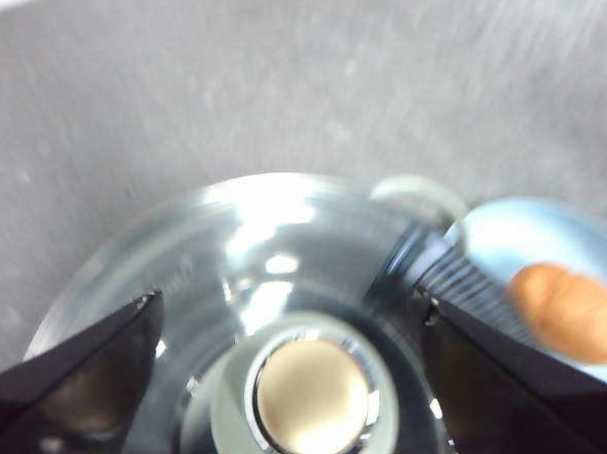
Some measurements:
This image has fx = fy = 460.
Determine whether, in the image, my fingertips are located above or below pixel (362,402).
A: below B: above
B
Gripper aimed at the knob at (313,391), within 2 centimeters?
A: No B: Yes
A
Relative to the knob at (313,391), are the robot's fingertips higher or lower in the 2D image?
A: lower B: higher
B
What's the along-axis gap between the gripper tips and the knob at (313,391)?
1.3 centimeters
